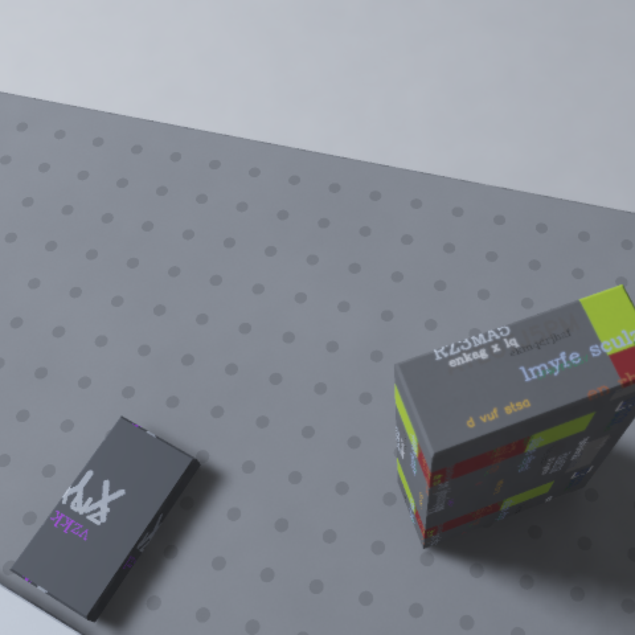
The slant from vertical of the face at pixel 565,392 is 90°.
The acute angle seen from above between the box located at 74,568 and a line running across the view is 58°.
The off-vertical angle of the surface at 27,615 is 90°.
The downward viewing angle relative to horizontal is 65°.
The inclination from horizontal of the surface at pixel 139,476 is 0°.
